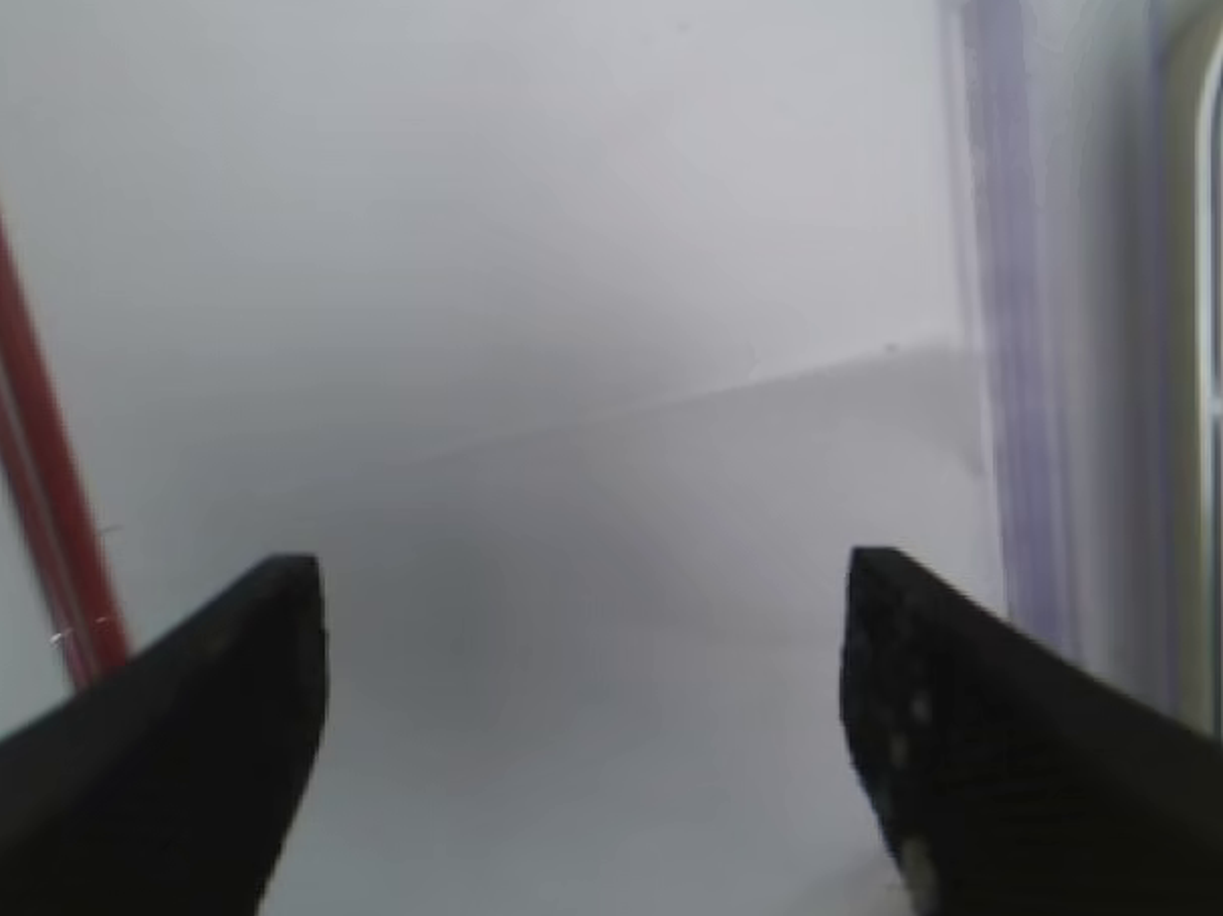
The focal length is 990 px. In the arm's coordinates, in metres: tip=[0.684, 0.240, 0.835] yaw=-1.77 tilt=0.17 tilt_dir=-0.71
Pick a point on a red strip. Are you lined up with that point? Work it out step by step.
Red strip: pixel (23, 418)
Spot straight below the gripper: (555, 484)
Gap right in the image ≈ -0.088 m
Gap up in the image ≈ 0.015 m
Image right, in the arm's axes = (cos(yaw), sin(yaw)) = (cos(-1.77), sin(-1.77)) = (-0.198, -0.980)
Image up, in the arm's axes = (-sin(yaw), cos(yaw)) = (0.980, -0.198)
Move = gap right × image right + gap up × image up = -0.088 × (-0.198, -0.980) + 0.015 × (0.980, -0.198) = (0.032, 0.083) m
Goal = tip + move = (0.684, 0.240) + (0.032, 0.083) = (0.716, 0.323) m
Distance to move = √(0.032² + 0.083²) = 0.089 m
Lined up (within 0.02 m)? 0.089 ≥ 0.02, so no
